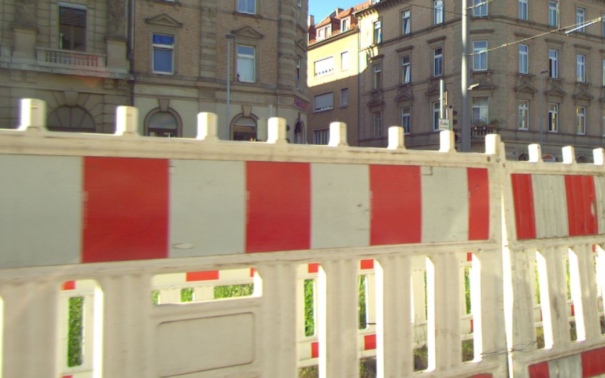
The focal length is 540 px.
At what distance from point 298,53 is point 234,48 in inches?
170

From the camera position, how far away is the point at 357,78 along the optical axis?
46314mm

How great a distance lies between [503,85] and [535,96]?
3142 mm

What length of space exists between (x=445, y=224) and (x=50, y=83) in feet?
87.9

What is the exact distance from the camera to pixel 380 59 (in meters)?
43.7

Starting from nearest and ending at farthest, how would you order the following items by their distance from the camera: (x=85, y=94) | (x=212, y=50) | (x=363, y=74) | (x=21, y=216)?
(x=21, y=216), (x=85, y=94), (x=212, y=50), (x=363, y=74)

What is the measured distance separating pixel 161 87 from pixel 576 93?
2936 centimetres

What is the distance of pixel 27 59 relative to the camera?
24.8 metres

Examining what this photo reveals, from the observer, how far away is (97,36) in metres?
26.5

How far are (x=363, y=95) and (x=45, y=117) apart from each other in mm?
26089

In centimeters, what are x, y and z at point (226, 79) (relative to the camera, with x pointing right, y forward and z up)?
(-378, 2840, 534)

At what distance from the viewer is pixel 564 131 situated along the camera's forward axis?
38176 mm

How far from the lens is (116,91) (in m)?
26.6

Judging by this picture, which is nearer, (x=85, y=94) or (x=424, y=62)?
(x=85, y=94)

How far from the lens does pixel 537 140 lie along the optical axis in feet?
122

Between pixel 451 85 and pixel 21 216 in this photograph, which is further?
pixel 451 85

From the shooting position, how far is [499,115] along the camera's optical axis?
1408 inches

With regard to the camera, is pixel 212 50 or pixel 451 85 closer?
pixel 212 50

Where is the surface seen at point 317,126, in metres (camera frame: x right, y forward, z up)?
(1.59, 53.24, 5.81)

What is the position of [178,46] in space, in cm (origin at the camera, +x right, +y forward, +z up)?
(-601, 2779, 677)

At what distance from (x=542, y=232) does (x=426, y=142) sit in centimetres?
3807

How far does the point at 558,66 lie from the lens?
37.8m

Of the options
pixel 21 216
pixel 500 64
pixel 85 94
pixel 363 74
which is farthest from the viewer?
pixel 363 74
